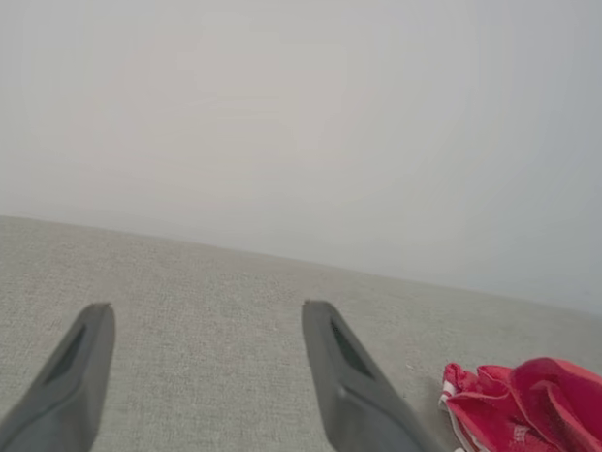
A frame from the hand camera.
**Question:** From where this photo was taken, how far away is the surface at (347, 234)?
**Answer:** approx. 68.4 cm

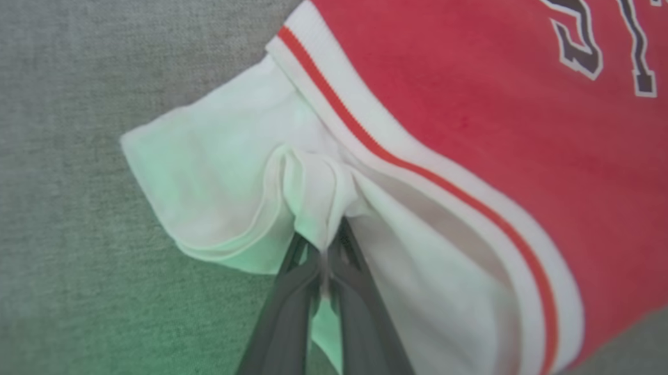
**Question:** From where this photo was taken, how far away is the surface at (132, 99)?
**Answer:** approx. 9.8 cm

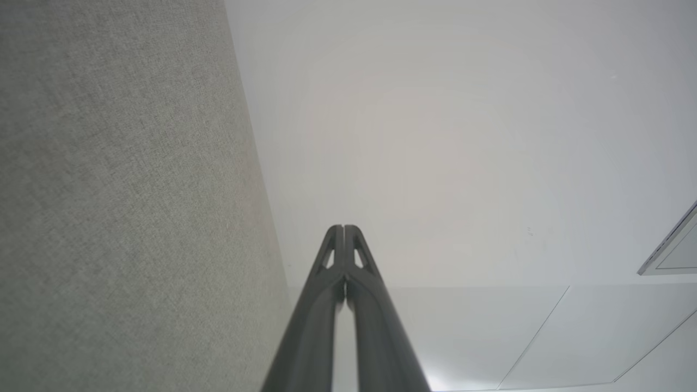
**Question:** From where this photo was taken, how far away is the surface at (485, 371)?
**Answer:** approx. 95.7 cm

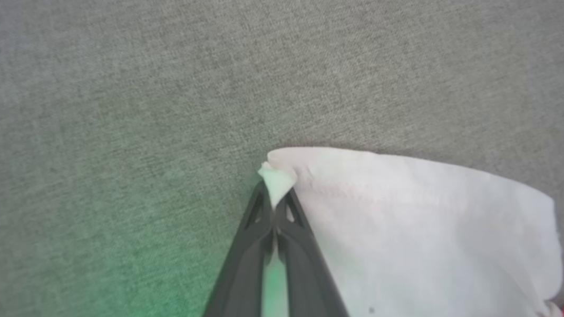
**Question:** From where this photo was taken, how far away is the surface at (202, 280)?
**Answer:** approx. 10.9 cm

